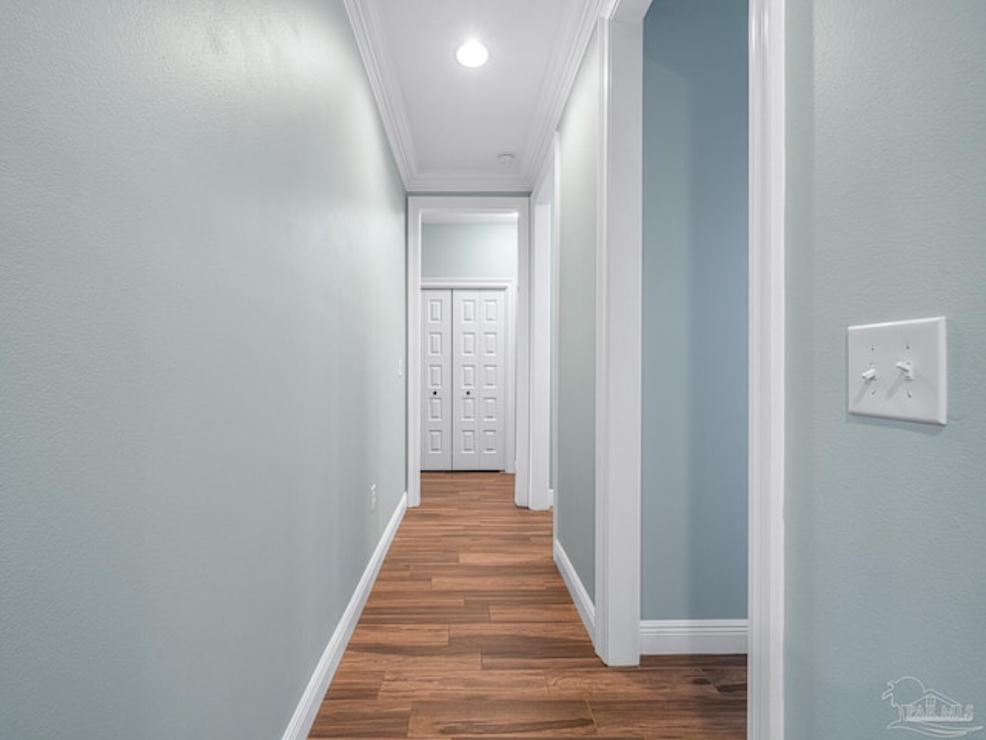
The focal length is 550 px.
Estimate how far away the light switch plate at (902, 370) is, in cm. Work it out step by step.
Edges: (897, 321), (898, 420)
True span ≈ 10.8 cm
Span in the image = √((898 − 897)² + (420 − 321)²) = 99 px
Distance from the camera = focal length × true span / span in the image = 550 × 10.8 / 99 = 60.0 cm
